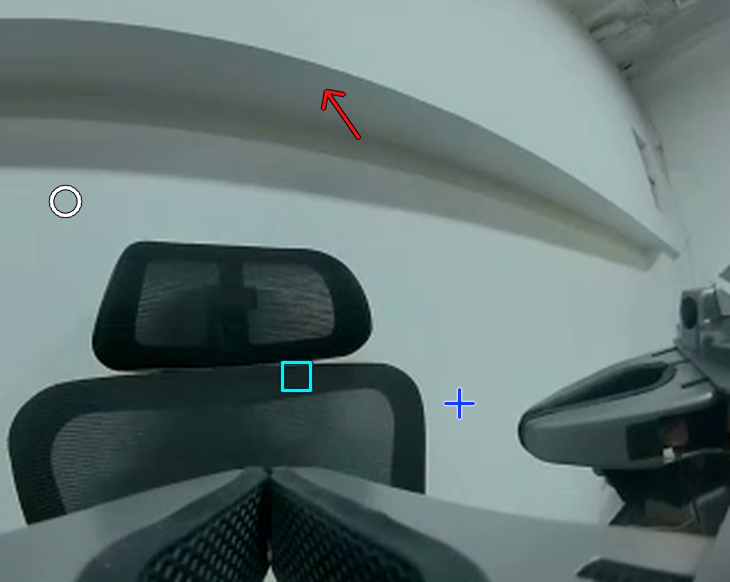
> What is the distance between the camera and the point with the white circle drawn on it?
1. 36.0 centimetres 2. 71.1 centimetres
1
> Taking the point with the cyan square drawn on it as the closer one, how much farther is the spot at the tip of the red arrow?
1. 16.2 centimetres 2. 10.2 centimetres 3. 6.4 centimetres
2
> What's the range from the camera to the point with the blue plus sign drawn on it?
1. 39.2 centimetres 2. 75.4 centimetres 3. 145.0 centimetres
2
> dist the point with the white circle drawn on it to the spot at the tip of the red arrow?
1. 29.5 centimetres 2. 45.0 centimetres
2
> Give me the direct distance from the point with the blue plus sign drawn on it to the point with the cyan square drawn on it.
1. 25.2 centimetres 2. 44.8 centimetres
2
